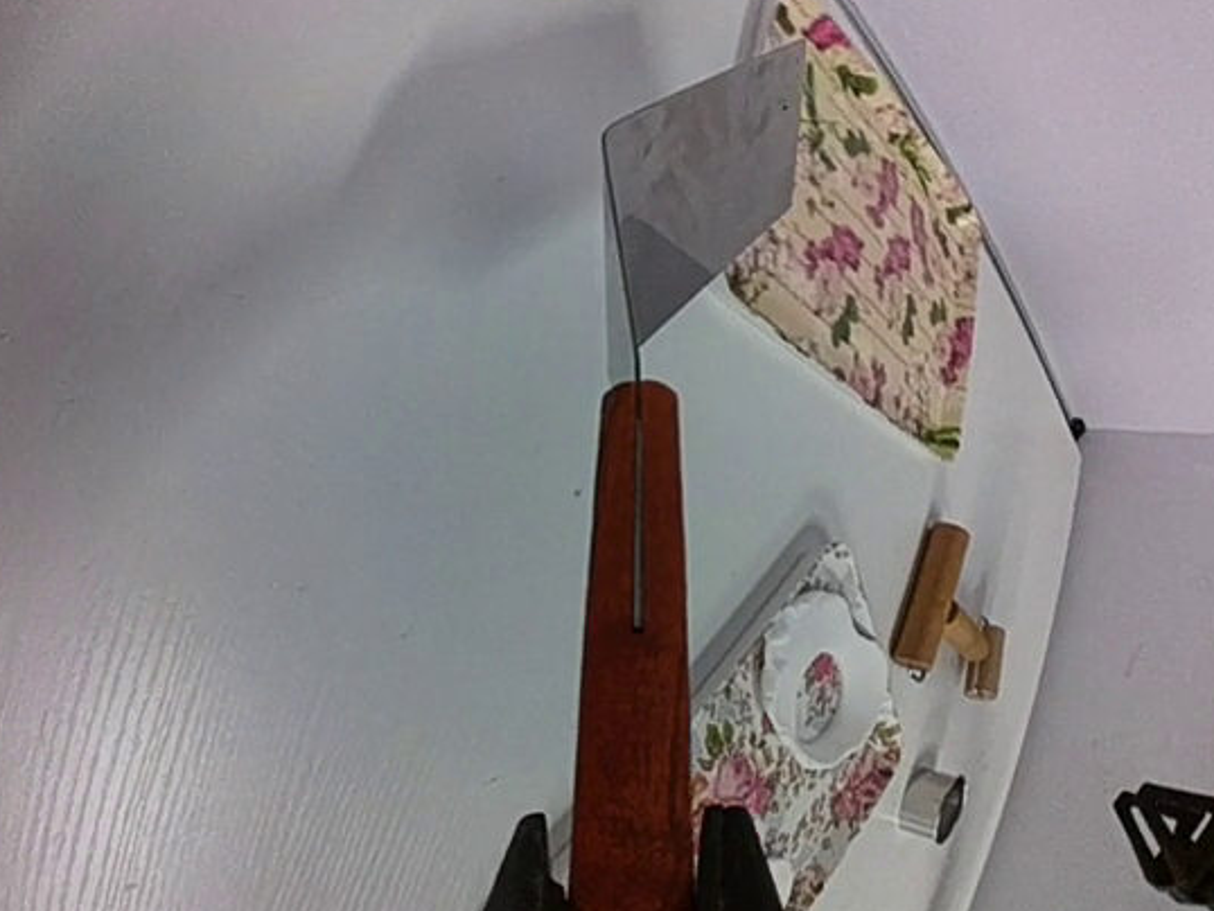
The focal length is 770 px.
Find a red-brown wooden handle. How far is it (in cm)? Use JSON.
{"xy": [630, 882], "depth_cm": 7.4}
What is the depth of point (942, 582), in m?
0.50
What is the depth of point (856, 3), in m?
0.47
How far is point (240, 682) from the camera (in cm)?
20.7
